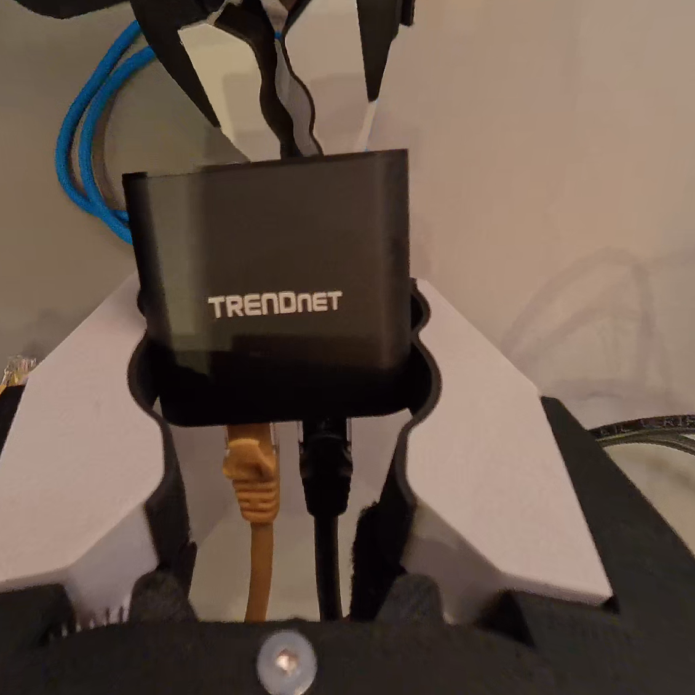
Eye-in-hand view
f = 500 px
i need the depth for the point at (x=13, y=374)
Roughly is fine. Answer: The point at (x=13, y=374) sits about 8 inches away.
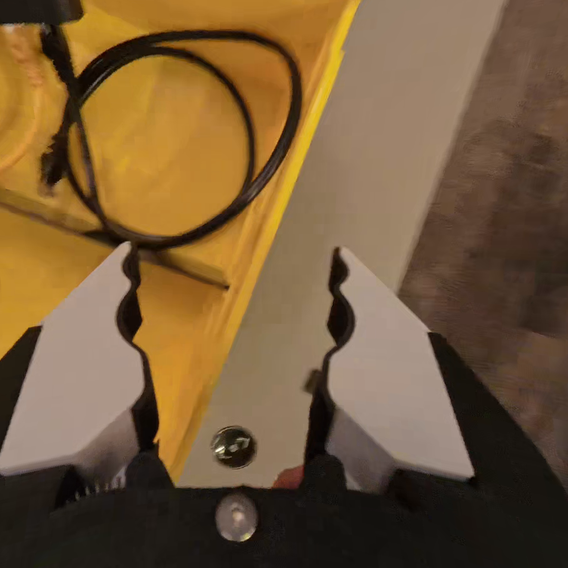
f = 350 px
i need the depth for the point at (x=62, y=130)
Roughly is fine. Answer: The point at (x=62, y=130) sits about 8 inches away.
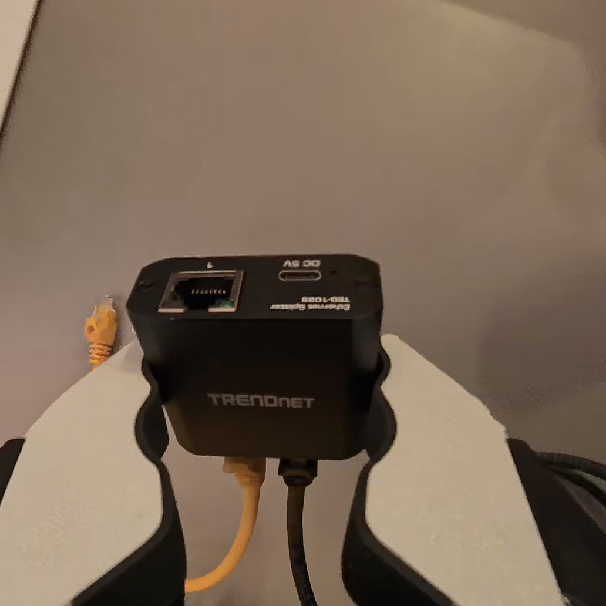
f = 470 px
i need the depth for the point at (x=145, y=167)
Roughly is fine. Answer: The point at (x=145, y=167) sits about 11 inches away.
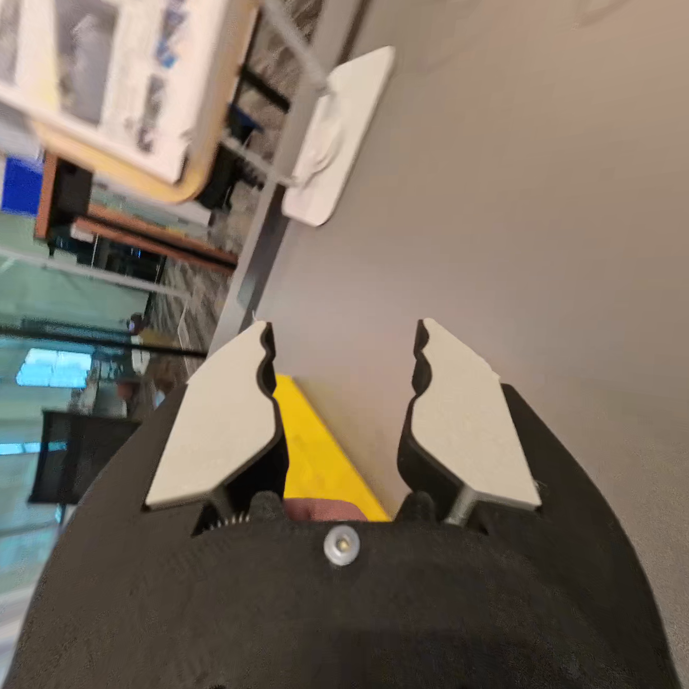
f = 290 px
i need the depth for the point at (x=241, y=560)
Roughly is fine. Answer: The point at (x=241, y=560) sits about 2 inches away.
